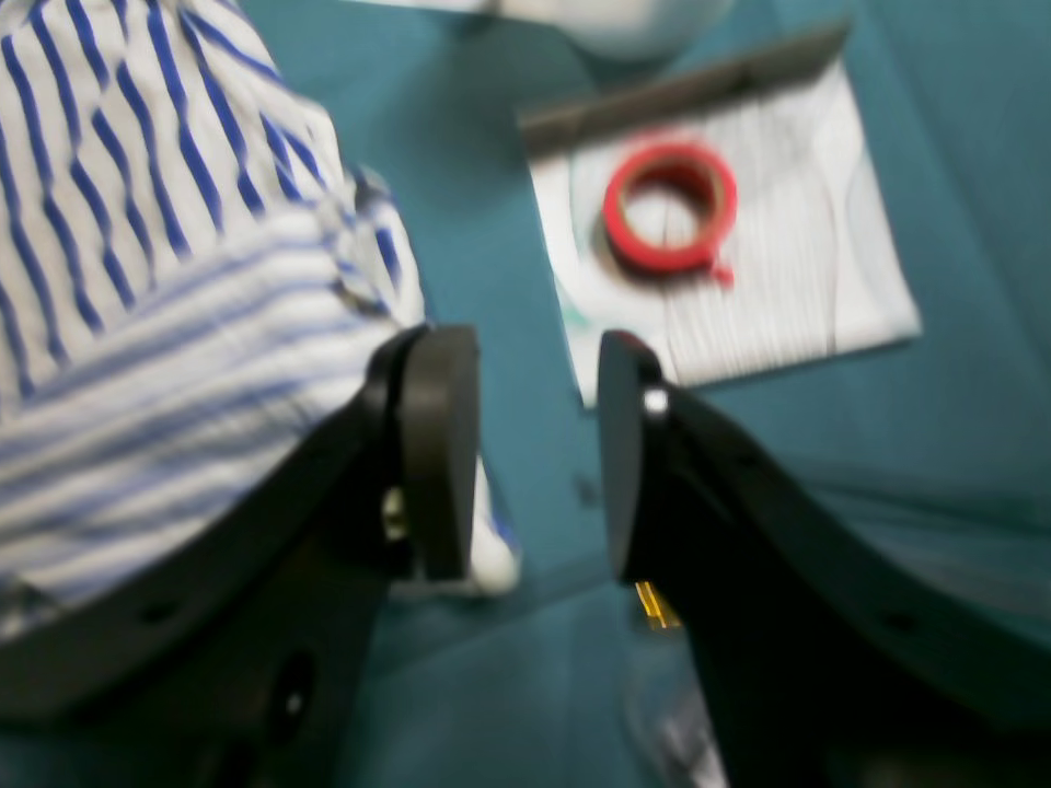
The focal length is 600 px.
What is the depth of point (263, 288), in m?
0.220
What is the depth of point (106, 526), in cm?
23.9
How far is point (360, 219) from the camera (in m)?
0.222
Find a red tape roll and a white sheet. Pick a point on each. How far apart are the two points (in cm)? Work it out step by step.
Red tape roll: at (668, 208), depth ≈ 22.2 cm
White sheet: at (727, 251), depth ≈ 22.0 cm
Gap across the image ≈ 2.7 cm
Depth gap = 22.2 − 22.0 = 0.2 cm
Total distance = √(gap across the image² + depth gap²) = √(2.7² + 0.2²) = 2.7 cm
